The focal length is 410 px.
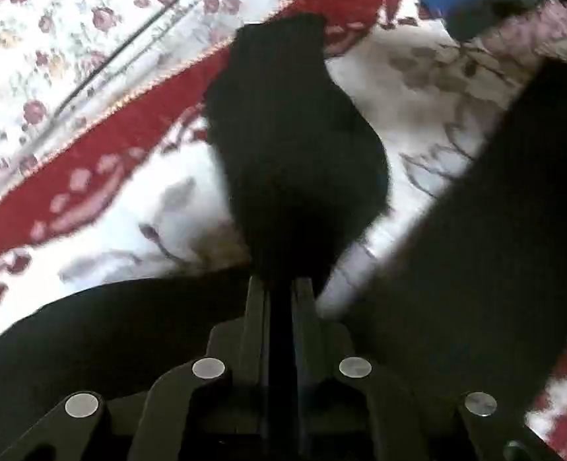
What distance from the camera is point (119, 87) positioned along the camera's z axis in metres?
0.379

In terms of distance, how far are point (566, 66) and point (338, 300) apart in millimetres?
316

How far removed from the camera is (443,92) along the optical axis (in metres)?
0.304

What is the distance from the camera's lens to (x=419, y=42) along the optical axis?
14.23 inches

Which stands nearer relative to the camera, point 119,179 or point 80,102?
point 119,179

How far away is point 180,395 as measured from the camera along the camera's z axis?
70 millimetres

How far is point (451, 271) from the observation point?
218 millimetres

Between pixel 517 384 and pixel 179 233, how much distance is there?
0.224 meters

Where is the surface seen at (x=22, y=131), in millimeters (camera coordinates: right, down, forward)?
(-258, -92, 332)

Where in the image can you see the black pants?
(300, 158)

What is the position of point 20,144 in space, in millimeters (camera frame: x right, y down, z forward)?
(-262, -80, 337)

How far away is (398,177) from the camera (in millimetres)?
257

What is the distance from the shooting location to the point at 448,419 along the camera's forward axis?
0.226 feet

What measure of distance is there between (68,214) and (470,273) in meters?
0.294

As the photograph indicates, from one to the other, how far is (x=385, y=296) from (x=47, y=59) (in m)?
0.364

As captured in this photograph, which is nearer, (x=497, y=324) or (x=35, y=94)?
(x=497, y=324)

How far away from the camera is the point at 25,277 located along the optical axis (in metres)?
0.265

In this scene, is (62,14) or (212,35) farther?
(212,35)
